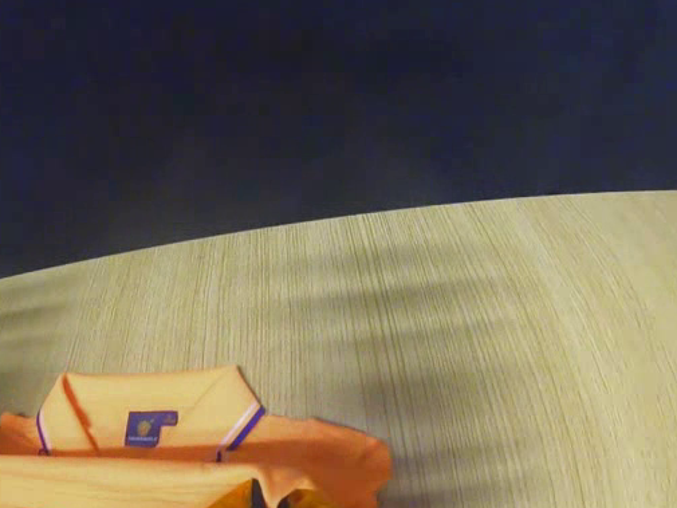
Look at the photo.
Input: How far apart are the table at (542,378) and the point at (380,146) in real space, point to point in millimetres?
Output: approx. 218 mm
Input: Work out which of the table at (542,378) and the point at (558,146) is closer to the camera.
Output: the table at (542,378)
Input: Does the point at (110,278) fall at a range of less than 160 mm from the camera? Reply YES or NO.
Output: NO
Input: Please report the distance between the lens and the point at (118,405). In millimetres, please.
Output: approx. 253 mm
